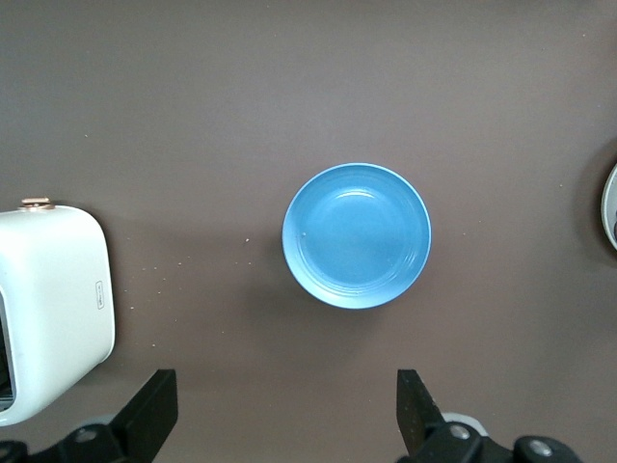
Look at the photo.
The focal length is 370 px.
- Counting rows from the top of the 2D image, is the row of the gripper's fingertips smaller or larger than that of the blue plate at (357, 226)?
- Larger.
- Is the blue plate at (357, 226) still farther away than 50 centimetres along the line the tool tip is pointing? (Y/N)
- N.
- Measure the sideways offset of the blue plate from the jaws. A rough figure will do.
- 7 centimetres to the right.
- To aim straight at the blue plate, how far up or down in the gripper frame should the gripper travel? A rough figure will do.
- 4 centimetres up.
